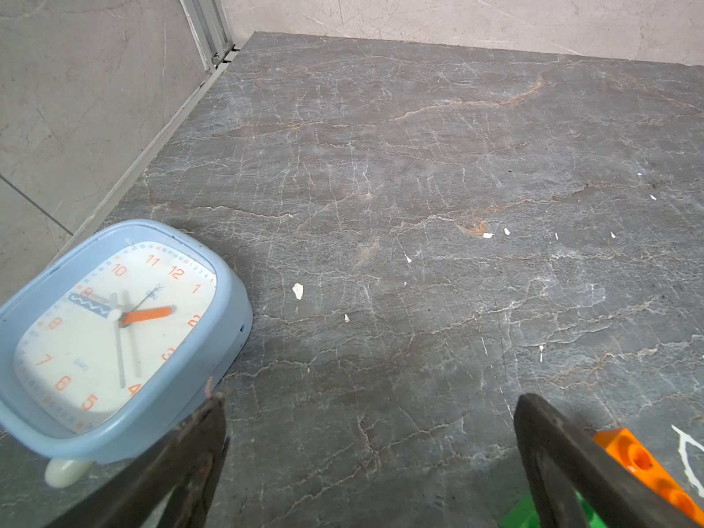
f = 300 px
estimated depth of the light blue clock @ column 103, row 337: 146 millimeters
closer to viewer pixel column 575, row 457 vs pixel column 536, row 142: pixel column 575, row 457
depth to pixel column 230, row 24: 384 millimeters
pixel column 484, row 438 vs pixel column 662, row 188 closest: pixel column 484, row 438
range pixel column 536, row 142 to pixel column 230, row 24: 396 millimeters
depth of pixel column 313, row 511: 129 millimeters
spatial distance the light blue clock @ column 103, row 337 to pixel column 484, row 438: 181 millimeters
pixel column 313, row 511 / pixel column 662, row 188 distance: 306 millimeters
